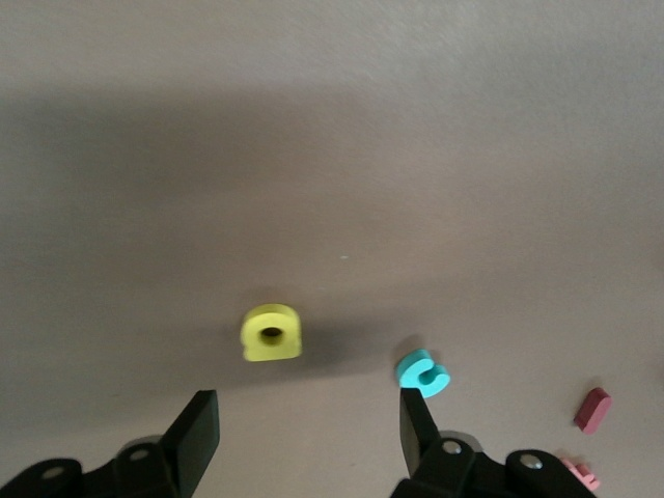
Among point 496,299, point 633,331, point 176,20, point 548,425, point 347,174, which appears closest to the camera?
point 176,20

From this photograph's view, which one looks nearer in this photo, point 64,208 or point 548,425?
point 64,208

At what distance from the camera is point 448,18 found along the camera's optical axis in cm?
14.0

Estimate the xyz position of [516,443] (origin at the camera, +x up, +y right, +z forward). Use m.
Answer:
(-0.113, 0.108, 0.237)

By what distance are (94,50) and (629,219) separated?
227 mm

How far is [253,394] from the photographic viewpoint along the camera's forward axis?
0.644 feet

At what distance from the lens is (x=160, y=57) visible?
13.4 centimetres

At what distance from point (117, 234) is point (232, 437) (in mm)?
118

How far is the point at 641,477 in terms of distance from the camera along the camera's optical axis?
26.8 centimetres

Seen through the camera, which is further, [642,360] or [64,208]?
[642,360]

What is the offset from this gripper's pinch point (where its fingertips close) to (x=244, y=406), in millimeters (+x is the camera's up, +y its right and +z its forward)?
(-13, -35, 34)

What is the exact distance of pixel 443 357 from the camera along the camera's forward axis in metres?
0.20

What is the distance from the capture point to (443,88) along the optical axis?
0.15 metres

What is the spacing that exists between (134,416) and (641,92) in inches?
10.42

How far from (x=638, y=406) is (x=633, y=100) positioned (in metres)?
0.18

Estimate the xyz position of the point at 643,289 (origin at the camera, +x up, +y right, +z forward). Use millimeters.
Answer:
(-19, 157, 202)

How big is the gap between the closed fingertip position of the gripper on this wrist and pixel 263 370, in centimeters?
3.7

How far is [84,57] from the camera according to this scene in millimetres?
131

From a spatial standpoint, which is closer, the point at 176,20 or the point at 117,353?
the point at 176,20

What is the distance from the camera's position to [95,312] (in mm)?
168

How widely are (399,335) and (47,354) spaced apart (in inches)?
6.19

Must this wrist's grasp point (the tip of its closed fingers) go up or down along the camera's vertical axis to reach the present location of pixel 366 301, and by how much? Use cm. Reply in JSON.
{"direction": "up", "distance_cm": 4.0}

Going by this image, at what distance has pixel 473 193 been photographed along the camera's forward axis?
0.553 ft

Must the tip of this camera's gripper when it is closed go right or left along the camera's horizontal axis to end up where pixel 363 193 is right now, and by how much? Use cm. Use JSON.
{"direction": "right", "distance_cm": 2.2}

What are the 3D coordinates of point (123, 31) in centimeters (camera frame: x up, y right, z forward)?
(7.2, -6.9, 12.9)

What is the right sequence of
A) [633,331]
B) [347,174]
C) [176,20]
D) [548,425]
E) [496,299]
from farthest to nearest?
[548,425], [633,331], [496,299], [347,174], [176,20]

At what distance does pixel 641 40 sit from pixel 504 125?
58 millimetres
